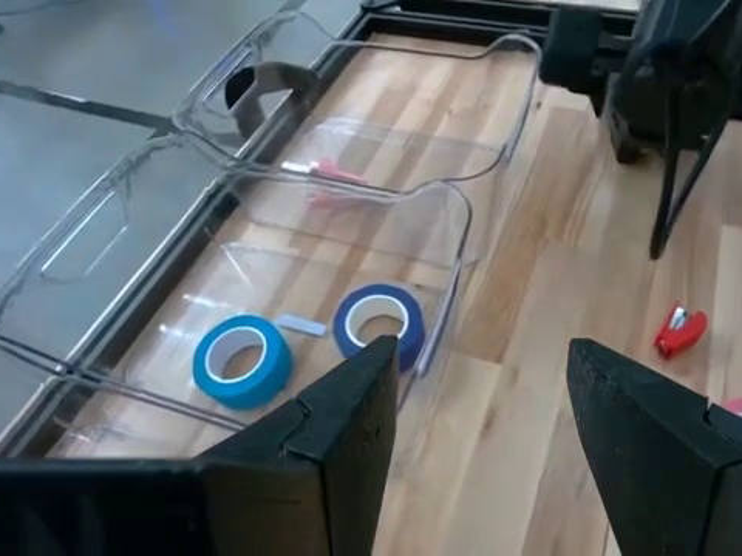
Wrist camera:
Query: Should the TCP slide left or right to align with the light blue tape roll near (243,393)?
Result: Left.
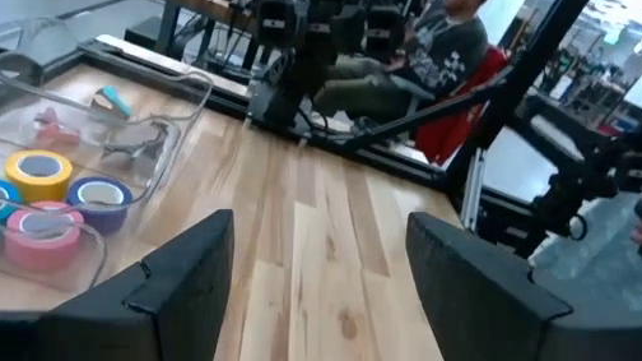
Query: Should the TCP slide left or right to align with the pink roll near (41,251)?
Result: Left.
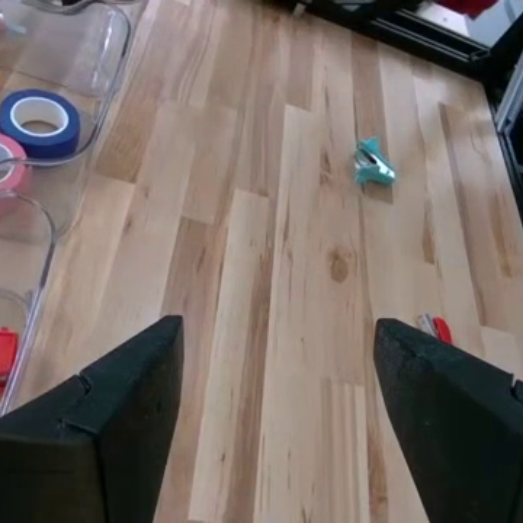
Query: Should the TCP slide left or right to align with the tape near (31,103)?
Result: Left.
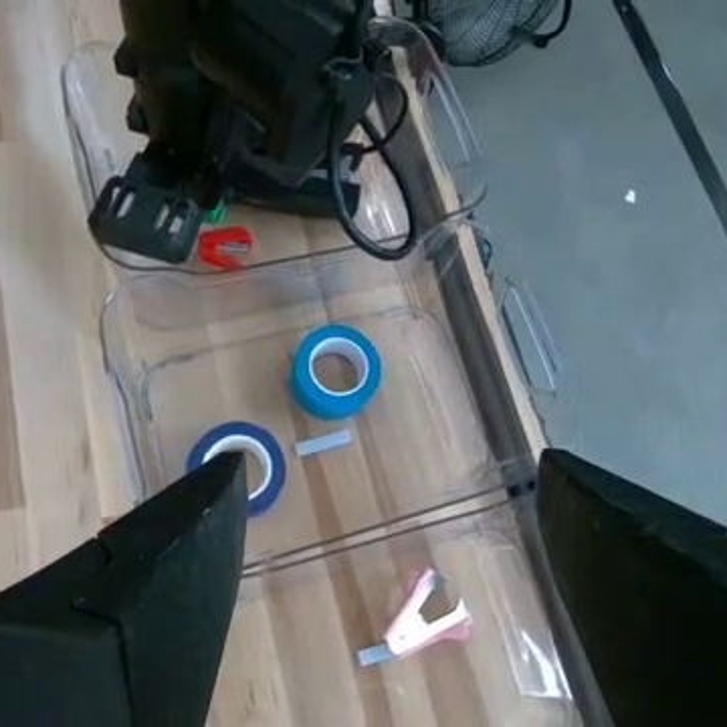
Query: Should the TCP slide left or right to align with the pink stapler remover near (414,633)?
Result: Right.
